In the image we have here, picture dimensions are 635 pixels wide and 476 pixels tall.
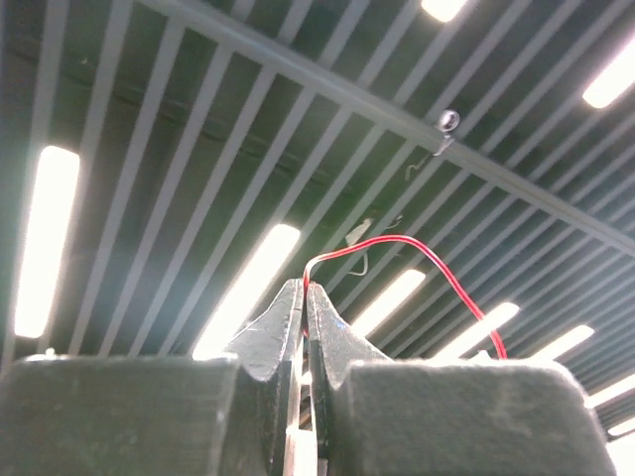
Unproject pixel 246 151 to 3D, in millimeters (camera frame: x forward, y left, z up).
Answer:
(1432, 232, 332)

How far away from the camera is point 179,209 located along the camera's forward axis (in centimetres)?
153.3

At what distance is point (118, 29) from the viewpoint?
1.075 metres

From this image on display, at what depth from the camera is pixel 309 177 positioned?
1452 millimetres

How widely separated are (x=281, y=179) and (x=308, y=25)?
0.549 metres

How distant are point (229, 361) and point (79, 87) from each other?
1.456 m

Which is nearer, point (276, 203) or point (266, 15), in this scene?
point (266, 15)

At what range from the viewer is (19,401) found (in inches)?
1.24

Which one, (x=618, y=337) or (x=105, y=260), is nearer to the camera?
(x=105, y=260)

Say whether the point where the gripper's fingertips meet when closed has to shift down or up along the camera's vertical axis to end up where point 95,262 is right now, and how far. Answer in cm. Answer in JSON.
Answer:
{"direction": "down", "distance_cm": 6.6}

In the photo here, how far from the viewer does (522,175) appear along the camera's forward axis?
161.8cm

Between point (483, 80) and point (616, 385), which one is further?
point (616, 385)

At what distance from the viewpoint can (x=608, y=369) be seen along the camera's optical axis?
8.898 ft

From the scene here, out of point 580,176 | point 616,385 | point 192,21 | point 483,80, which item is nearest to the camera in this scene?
point 192,21

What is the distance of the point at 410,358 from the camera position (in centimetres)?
239.1

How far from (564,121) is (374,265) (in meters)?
0.957

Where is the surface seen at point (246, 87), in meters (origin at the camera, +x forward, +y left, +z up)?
(1.280, 0.208, 0.508)

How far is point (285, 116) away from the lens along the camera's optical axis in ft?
4.306

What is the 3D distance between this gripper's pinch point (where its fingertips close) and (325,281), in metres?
1.728

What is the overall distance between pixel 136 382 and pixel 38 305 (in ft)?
6.516

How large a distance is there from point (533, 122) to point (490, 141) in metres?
0.185

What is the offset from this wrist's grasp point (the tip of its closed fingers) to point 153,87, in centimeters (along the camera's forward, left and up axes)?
(102.1, 47.2, 48.4)

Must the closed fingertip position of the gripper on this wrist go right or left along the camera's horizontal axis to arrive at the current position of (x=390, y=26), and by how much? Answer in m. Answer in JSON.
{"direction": "right", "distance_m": 0.248}

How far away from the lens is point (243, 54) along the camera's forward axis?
3.773 feet

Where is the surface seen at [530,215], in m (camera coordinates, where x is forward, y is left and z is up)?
(1.760, -1.006, 0.118)

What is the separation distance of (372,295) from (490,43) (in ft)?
4.086

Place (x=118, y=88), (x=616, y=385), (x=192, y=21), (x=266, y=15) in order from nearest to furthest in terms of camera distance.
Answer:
1. (x=192, y=21)
2. (x=266, y=15)
3. (x=118, y=88)
4. (x=616, y=385)
